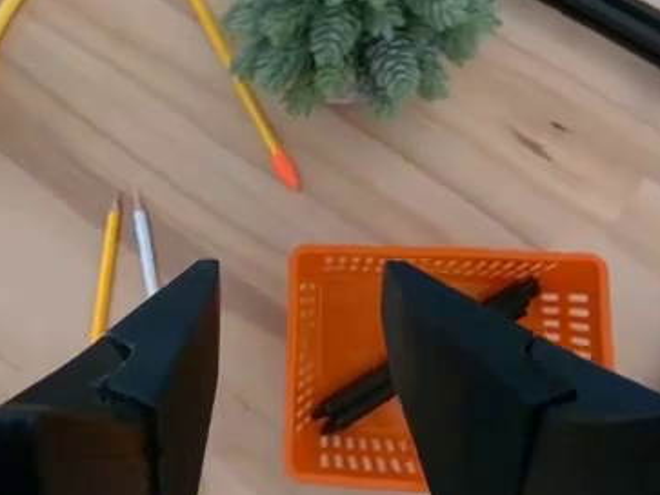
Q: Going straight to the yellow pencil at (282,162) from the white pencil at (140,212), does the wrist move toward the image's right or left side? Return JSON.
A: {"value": "right"}
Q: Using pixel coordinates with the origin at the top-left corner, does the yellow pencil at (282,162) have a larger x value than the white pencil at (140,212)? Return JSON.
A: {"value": "yes"}
